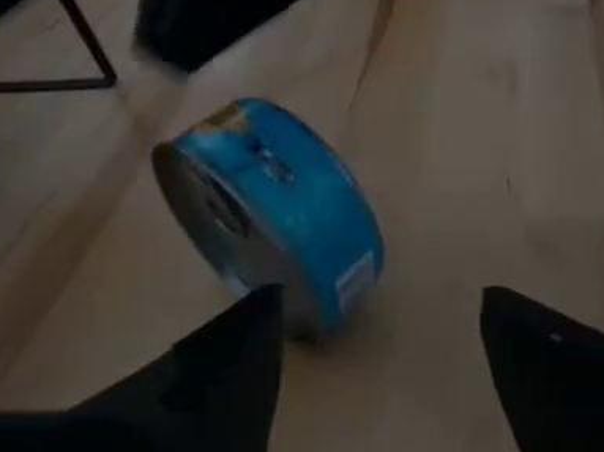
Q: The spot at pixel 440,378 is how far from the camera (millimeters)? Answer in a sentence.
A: From the lens, the spot at pixel 440,378 is about 175 millimeters away.
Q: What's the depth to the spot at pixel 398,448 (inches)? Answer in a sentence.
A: The distance from the camera to the spot at pixel 398,448 is 6.4 inches.
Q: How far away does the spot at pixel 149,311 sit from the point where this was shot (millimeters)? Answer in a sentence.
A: The range from the camera to the spot at pixel 149,311 is 226 millimeters.
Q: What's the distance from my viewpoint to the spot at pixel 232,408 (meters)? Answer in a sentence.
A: Along the camera's viewing axis, the spot at pixel 232,408 is 0.073 meters out.
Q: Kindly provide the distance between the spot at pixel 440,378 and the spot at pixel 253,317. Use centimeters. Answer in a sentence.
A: The estimated distance from the spot at pixel 253,317 to the spot at pixel 440,378 is 11.0 centimeters.
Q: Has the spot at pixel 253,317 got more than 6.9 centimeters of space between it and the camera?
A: Yes.
